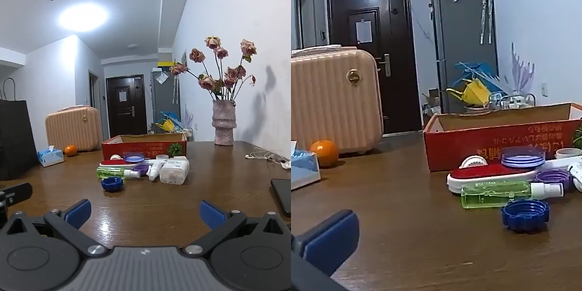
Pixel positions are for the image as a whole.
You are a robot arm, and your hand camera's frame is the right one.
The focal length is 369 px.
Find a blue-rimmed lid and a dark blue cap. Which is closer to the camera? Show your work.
Blue-rimmed lid: pixel (521, 159), depth ≈ 52.3 cm
Dark blue cap: pixel (525, 214), depth ≈ 40.0 cm
Compare the depths: 40.0 < 52.3
Answer: dark blue cap
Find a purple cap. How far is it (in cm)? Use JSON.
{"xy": [554, 176], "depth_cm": 50.0}
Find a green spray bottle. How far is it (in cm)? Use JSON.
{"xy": [496, 192], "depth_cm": 45.6}
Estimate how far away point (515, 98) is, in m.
2.458
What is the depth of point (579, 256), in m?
0.322
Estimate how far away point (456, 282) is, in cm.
30.1
